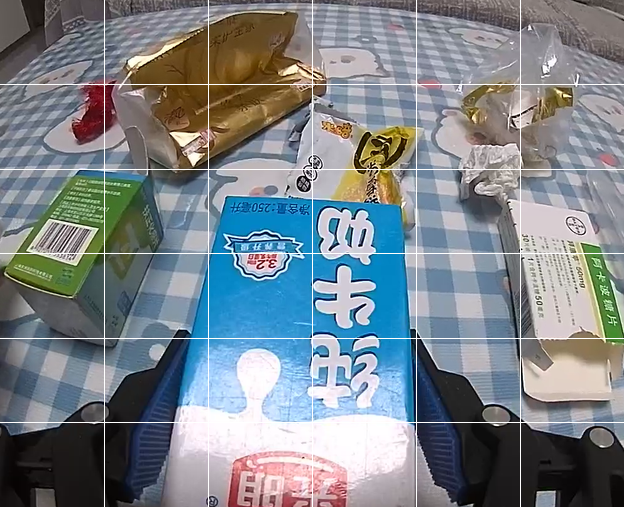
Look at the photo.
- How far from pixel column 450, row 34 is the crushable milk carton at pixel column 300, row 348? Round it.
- 49 cm
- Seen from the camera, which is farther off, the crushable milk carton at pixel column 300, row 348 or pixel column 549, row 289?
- Pixel column 549, row 289
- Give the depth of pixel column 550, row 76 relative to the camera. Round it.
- 22 cm
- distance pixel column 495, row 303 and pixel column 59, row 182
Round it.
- 31 cm
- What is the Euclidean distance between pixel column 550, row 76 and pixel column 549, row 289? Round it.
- 16 cm
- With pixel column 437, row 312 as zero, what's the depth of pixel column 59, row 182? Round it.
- 6 cm
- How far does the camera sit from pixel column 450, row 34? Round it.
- 43 cm
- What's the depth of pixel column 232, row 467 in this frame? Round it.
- 8 cm
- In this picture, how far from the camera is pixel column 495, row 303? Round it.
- 19 cm
